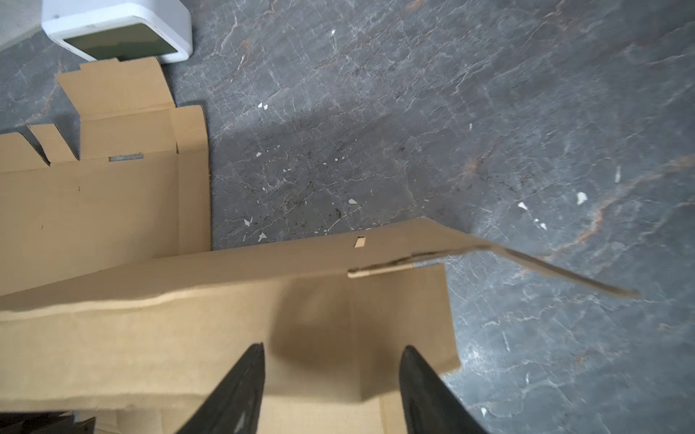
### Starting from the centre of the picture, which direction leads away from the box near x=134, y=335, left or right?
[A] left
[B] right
B

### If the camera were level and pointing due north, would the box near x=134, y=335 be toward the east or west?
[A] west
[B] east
A

